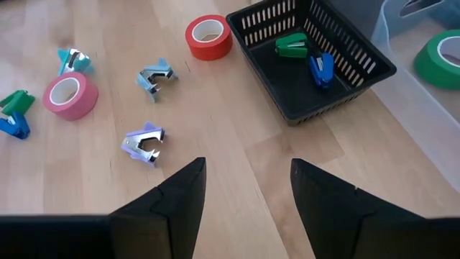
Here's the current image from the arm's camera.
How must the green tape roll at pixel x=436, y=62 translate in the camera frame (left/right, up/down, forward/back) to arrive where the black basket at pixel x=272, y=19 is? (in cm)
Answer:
16.0 to the left / 7.0 up / 5.4 forward
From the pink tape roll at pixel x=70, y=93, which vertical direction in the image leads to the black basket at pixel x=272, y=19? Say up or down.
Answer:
up
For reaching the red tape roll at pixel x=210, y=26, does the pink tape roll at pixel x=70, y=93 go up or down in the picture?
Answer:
up
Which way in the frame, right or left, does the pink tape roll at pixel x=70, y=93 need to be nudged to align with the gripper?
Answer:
right
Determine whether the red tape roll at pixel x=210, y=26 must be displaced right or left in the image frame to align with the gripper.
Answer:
right
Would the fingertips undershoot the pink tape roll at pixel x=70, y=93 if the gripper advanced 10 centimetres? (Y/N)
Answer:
Y
